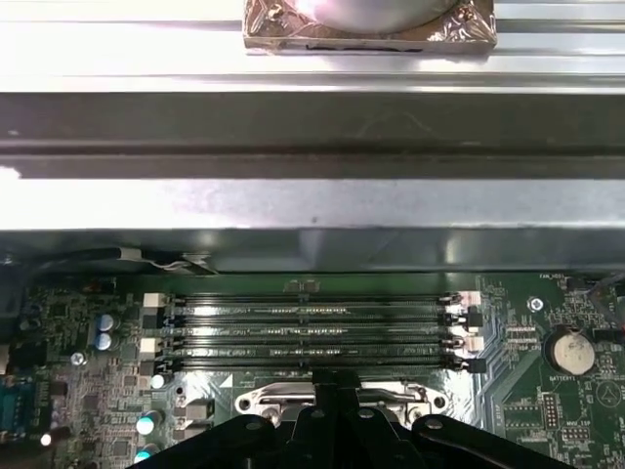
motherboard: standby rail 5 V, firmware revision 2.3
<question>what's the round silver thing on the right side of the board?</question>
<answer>a coin cell battery</answer>
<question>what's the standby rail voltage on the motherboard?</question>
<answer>5 V</answer>
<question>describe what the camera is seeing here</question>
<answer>A top-down view of a green computer motherboard with memory slots, next to long metal rails, with a black gripper at the bottom edge.</answer>
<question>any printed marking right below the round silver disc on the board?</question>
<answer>Yes, there's white lettering that starts with "BATTERY".</answer>
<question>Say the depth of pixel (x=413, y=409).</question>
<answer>About 183 mm</answer>
